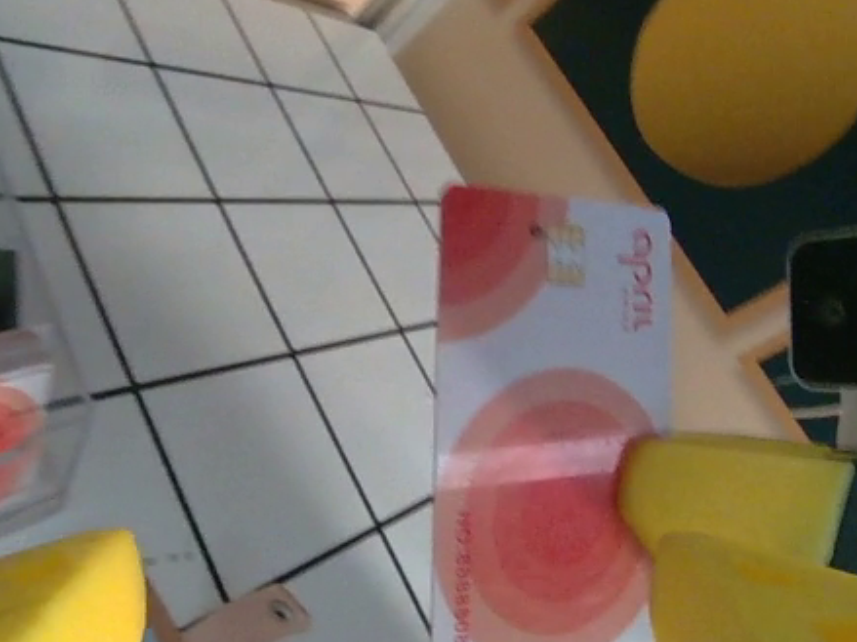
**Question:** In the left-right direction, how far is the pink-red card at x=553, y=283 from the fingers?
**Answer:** Right by 30mm.

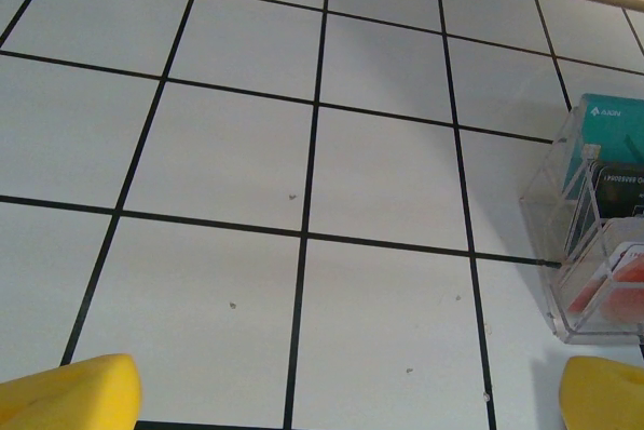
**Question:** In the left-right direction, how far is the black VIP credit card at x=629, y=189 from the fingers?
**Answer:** Right by 153mm.

